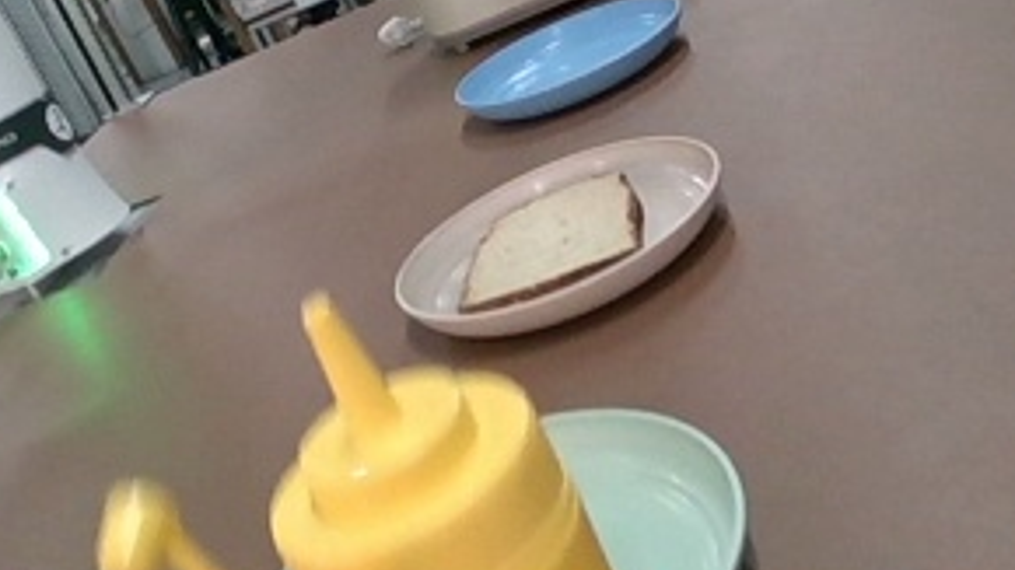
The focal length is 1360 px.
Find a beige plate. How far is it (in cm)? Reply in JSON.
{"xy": [673, 173], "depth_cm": 78.7}
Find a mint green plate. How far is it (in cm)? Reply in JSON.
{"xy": [656, 487], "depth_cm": 51.4}
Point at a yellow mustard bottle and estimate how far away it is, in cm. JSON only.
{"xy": [432, 533], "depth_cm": 26.2}
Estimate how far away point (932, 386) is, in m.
0.516
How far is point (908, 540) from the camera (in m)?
0.444
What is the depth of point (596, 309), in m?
0.703
